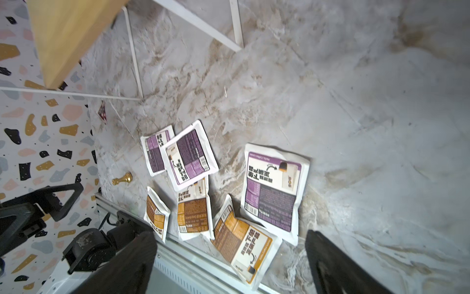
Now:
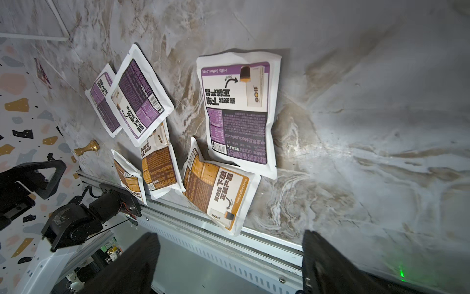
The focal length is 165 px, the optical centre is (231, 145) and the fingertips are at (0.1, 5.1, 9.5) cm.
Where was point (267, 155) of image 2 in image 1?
[291, 226]
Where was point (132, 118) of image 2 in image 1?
[179, 168]
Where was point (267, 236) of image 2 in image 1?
out of view
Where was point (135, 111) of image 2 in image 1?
[185, 165]
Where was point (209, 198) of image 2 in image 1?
[236, 251]
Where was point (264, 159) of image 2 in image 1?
[288, 228]
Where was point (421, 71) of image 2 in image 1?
[400, 196]
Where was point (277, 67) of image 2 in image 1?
[307, 169]
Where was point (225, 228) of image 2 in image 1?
[245, 281]
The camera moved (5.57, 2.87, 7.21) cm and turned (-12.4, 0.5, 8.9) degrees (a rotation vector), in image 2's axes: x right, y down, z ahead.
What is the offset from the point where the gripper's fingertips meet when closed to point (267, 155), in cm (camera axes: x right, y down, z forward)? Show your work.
In image 1: (291, 226)
Lens distortion: small
Without the rotation = (291, 226) rotated by (12.4, -0.5, -8.9) degrees = (294, 176)
Disparity in x = 294 - 267 = 27 px
Pixels from centre = 294 - 231 = 63 px
Depth = (focal length * move right - pixels from centre * move ahead) / disparity = (165 * 5.57 - 63 * 7.21) / 27 = (919.05 - 454.23) / 27 = 464.82 / 27 = 17.2 cm
Right of the camera = (x - centre x) * depth / focal length = (267 - 231) * 17.2 / 165 = 3.8 cm
Down from the camera = (y - centre y) * depth / focal length = (155 - 145) * 17.2 / 165 = 1.0 cm
Offset = (right, down, depth) - fingertips = (3.8, 1.0, 17.2) - (0.1, 5.1, 9.5) = (3.7, -4.1, 7.7) cm
Between the fingers? no
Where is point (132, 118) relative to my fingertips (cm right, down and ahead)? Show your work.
In image 1: (179, 168)
Lens distortion: small
Without the rotation = (179, 168) rotated by (12.4, -0.5, -8.9) degrees = (179, 140)
Disparity in x = 179 - 132 = 47 px
Pixels from centre = 179 - 231 = -52 px
Depth = (focal length * move right - pixels from centre * move ahead) / disparity = (165 * 5.57 - (-52) * 7.21) / 47 = (919.05 - (-374.92)) / 47 = 1293.97 / 47 = 27.5 cm
Right of the camera ~ -16.7 cm
Down from the camera ~ -4.3 cm
Offset = (right, down, depth) - fingertips = (-16.7, -4.3, 27.5) - (0.1, 5.1, 9.5) = (-16.8, -9.4, 18.0) cm
Between the fingers? no
